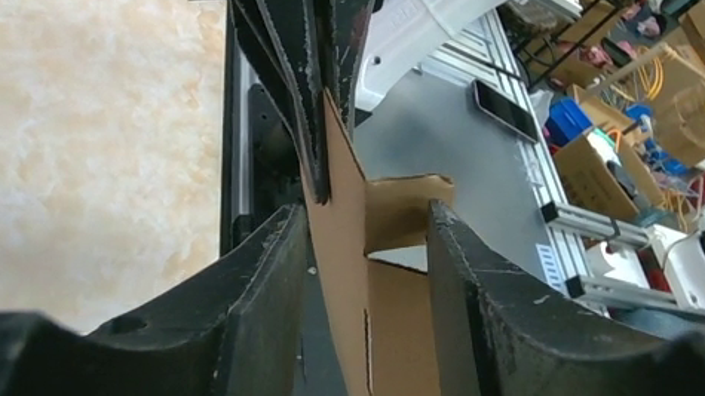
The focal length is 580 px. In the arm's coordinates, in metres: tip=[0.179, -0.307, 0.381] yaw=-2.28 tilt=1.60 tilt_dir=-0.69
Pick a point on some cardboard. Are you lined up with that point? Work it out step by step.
Cardboard: pixel (377, 300)
Going straight down, the gripper lands at: (364, 216)
Gap right in the picture ≈ 0.012 m
Gap up in the picture ≈ -0.015 m
Picture right, in the arm's axes = (cos(yaw), sin(yaw)) = (cos(-2.28), sin(-2.28)) = (-0.651, -0.759)
Picture up, in the arm's axes = (-sin(yaw), cos(yaw)) = (0.759, -0.651)
Move = gap right * picture right + gap up * picture up = 0.012 * (-0.651, -0.759) + (-0.015) * (0.759, -0.651) = (-0.019, 0.001) m
New position = tip + move = (0.179, -0.307) + (-0.019, 0.001) = (0.160, -0.306) m
Length of the move = sqrt((-0.019)^2 + 0.001^2) = 0.019 m
Lined up (within 0.02 m)? 0.019 < 0.02, so yes
